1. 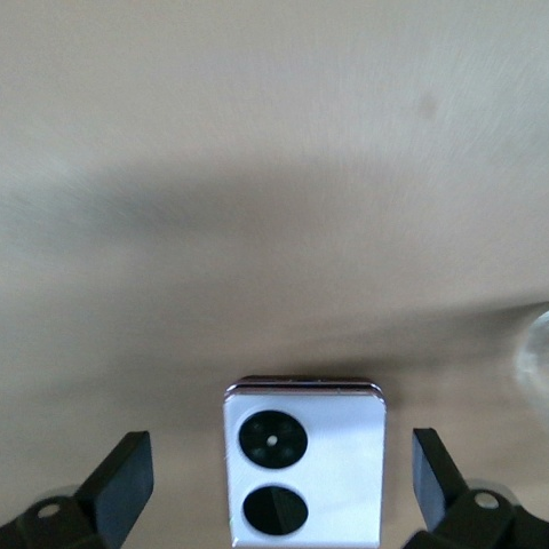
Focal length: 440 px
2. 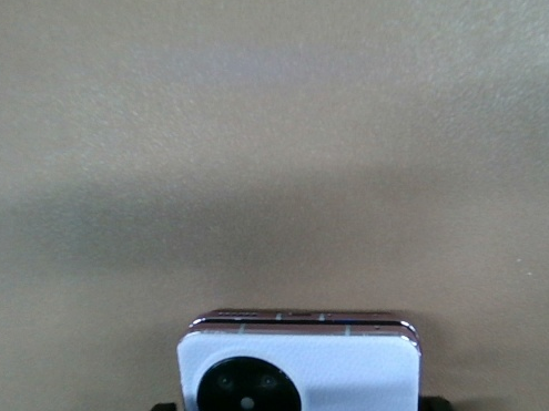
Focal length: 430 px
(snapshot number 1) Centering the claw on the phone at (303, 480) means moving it 0.3 inches to the right and 1.7 inches down.
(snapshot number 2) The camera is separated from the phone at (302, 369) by 5.0 inches.
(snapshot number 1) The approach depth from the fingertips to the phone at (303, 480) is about 1.7 inches.
